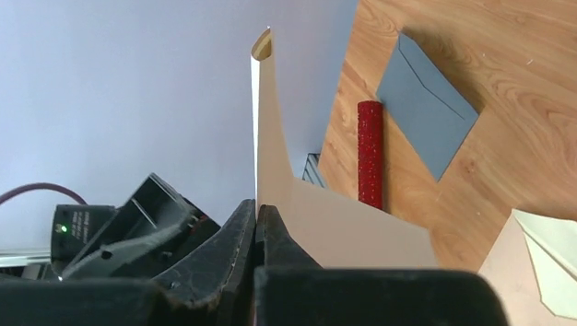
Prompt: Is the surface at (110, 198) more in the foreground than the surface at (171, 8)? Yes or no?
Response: No

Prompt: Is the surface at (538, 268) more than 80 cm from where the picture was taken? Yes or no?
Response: No

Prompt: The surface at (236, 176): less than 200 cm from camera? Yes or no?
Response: Yes

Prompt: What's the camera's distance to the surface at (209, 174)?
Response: About 96.5 cm from the camera.

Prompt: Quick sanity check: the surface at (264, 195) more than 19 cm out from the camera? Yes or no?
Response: No

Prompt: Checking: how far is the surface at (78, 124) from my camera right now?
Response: I'd estimate 81.5 cm.

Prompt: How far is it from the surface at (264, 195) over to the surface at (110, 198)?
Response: Around 89.3 cm.

